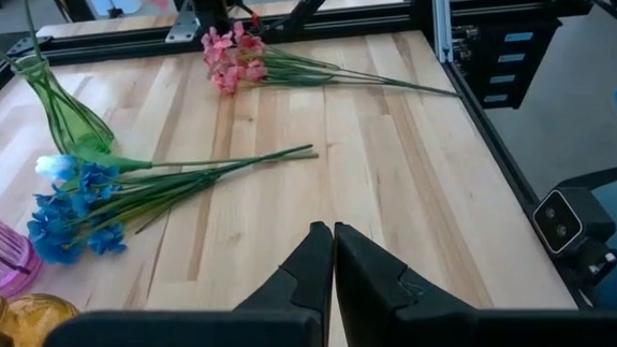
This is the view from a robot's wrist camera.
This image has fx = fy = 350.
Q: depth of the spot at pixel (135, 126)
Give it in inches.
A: Approximately 18.9 inches.
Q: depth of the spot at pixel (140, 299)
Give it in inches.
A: Approximately 12.1 inches.
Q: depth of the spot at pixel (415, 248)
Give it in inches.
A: Approximately 12.8 inches.
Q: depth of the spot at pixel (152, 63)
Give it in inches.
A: Approximately 23.4 inches.
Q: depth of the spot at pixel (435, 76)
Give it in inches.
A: Approximately 20.0 inches.
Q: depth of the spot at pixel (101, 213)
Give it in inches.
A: Approximately 13.9 inches.
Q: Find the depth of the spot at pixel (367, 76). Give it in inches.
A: Maybe 20.3 inches.
